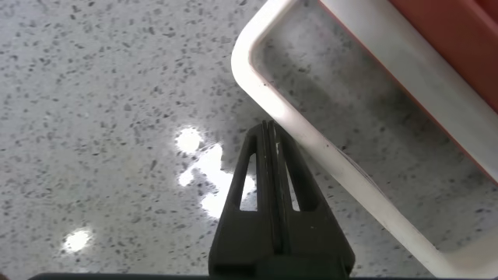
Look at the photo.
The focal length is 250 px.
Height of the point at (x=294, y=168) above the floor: 2.2 inches
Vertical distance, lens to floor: 5.9 inches
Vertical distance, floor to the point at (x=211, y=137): 0.0 inches
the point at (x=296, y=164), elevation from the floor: 2.2 inches
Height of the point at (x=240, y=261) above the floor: 3.8 inches
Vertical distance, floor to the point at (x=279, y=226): 3.3 inches
